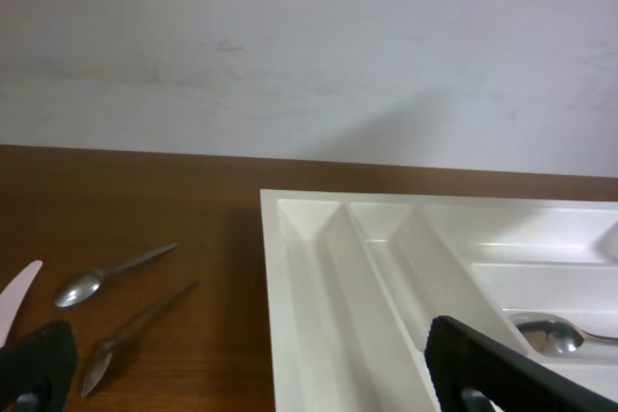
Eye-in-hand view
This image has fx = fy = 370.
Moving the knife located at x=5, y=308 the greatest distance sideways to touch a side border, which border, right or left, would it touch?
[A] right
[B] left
A
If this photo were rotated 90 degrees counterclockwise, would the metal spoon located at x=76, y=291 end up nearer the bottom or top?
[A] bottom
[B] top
A
